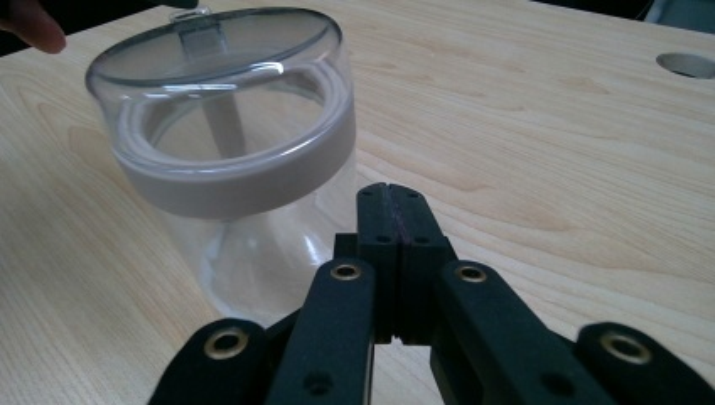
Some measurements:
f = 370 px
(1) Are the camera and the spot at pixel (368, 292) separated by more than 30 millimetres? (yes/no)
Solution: Yes.
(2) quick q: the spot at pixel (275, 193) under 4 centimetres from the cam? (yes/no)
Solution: No.
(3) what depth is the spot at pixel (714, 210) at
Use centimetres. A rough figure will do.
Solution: From the viewpoint of this photo, the spot at pixel (714, 210) is 20 centimetres away.
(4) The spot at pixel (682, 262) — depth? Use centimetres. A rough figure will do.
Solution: Relative to the camera, the spot at pixel (682, 262) sits at a depth of 18 centimetres.
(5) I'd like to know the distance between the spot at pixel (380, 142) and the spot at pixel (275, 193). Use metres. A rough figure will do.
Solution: Going straight from the spot at pixel (380, 142) to the spot at pixel (275, 193) covers 0.16 metres.
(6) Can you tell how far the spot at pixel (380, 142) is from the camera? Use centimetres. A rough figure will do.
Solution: Looking through the camera, the spot at pixel (380, 142) is about 25 centimetres away.
